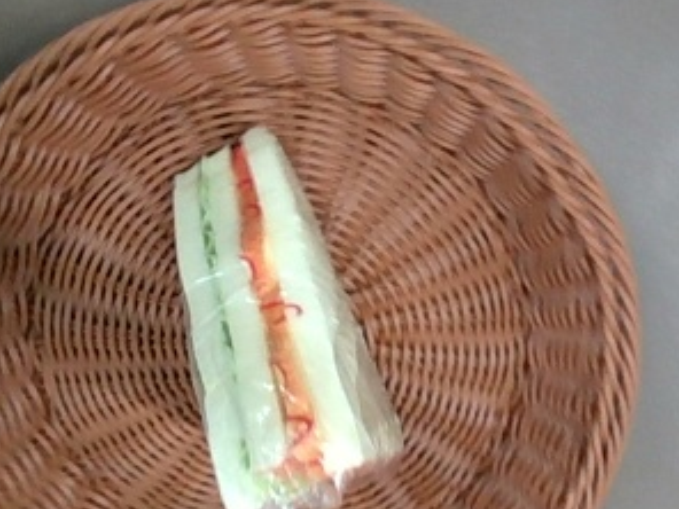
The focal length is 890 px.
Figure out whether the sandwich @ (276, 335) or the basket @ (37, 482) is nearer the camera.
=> The sandwich.
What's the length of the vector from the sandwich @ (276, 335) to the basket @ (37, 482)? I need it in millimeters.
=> Close to 151 mm.
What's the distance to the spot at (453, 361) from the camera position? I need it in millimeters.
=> Maybe 392 mm.
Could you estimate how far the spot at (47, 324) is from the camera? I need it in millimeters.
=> 393 mm from the camera.
